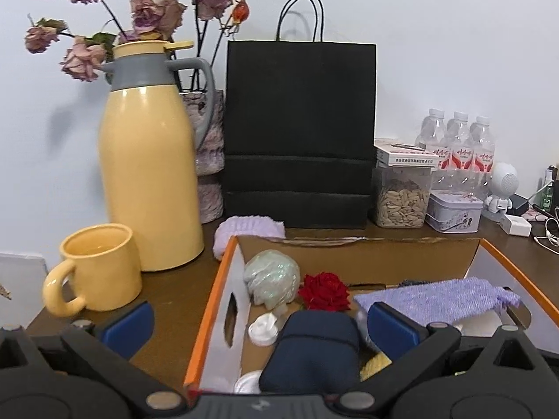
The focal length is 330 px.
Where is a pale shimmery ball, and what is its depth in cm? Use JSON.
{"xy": [271, 278], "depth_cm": 34.0}
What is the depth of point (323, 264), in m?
0.39
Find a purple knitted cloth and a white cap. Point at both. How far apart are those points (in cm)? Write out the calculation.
Purple knitted cloth: pixel (438, 299), depth ≈ 26.3 cm
White cap: pixel (264, 330), depth ≈ 30.7 cm
Gap in the image plane ≈ 16.2 cm
Depth gap = 30.7 - 26.3 = 4.4 cm
Distance = √(gap in the image plane² + depth gap²) = √(16.2² + 4.4²) = 16.8 cm
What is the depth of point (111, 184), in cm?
39.7
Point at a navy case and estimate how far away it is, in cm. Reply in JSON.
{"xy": [312, 352], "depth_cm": 24.3}
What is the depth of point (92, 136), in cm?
64.6
